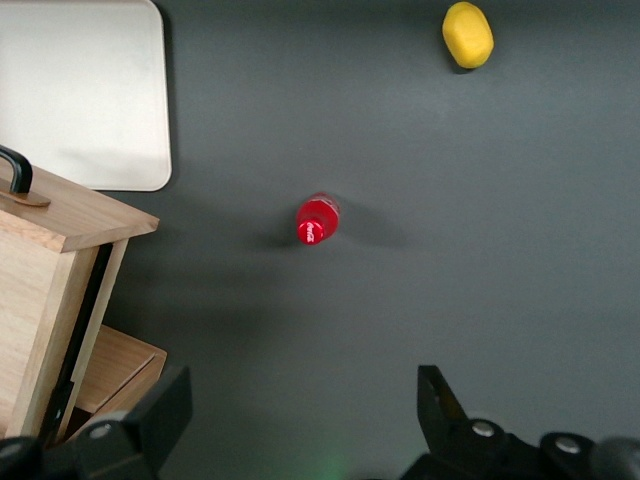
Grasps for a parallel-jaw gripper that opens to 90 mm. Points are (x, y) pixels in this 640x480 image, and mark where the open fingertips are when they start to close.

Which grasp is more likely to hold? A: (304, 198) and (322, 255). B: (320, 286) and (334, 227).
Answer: A

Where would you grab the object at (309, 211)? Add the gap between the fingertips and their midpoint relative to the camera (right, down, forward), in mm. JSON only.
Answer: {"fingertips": [[288, 208], [345, 242]], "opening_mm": 74, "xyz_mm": [-9, -16, 430]}

